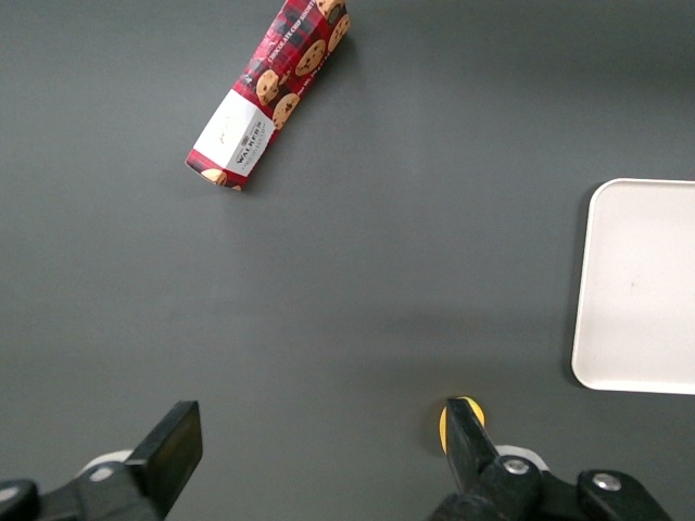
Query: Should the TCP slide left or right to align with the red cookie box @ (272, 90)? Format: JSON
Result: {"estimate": "left"}
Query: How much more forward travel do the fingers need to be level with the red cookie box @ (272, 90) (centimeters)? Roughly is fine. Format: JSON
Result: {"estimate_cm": 31}
